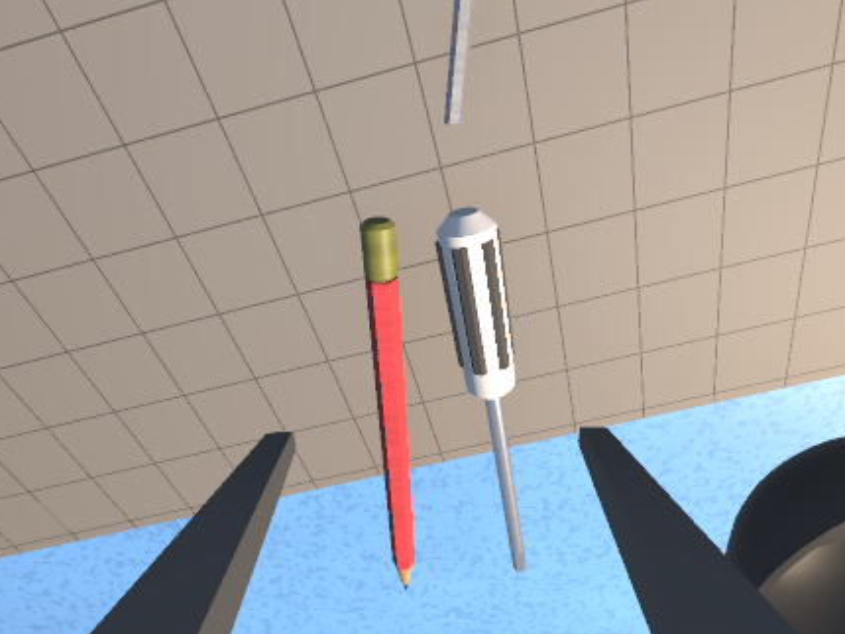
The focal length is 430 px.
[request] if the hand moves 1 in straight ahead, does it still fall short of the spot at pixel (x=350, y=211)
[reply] nope
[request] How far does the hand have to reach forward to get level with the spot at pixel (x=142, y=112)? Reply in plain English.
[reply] Projected onto the approach axis, the distance from the fingertips to the spot at pixel (x=142, y=112) comes to 0.4 in.
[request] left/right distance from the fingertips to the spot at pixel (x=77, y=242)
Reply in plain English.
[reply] The lateral move that lines the hand up with the spot at pixel (x=77, y=242) is 2.9 in to the left.
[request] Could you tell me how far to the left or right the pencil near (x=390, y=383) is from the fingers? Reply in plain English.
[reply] To line the gripper up with the pencil near (x=390, y=383), it needs to move 0.4 in to the left.
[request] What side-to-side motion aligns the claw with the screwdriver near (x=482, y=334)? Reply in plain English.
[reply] Taken left-right from the claw, the screwdriver near (x=482, y=334) is located 0.4 in to the right.
